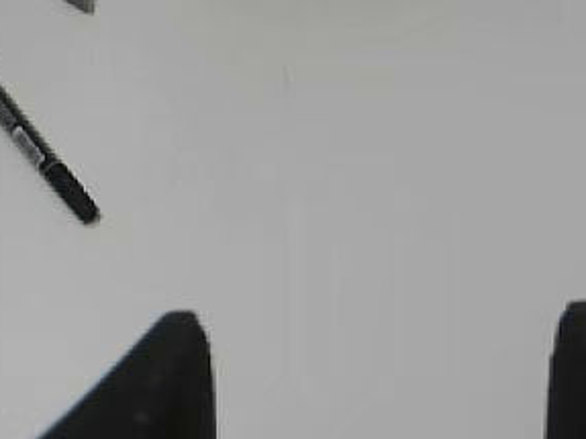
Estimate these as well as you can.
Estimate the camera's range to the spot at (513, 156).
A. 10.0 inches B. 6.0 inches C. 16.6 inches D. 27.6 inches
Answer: C. 16.6 inches
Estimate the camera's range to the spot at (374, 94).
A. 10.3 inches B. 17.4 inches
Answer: B. 17.4 inches
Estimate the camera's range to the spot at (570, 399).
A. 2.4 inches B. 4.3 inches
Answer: B. 4.3 inches
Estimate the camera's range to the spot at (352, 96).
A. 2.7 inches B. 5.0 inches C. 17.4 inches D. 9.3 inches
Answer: C. 17.4 inches
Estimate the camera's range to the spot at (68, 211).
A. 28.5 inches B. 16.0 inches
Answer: B. 16.0 inches
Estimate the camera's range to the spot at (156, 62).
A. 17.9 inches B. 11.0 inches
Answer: A. 17.9 inches
